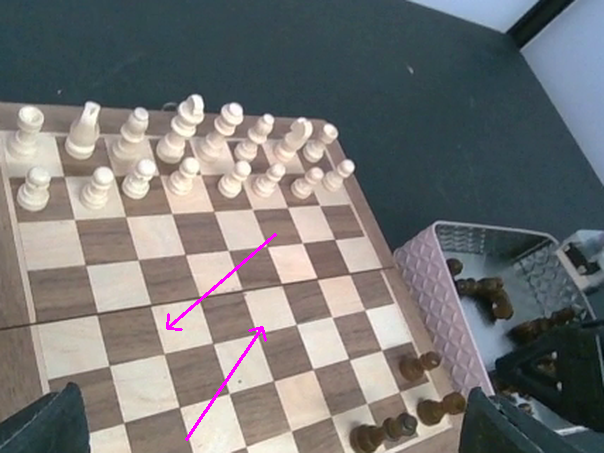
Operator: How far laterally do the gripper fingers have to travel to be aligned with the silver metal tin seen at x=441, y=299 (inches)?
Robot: right 4.8 inches
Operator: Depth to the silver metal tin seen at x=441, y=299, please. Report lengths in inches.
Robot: approximately 16.6 inches
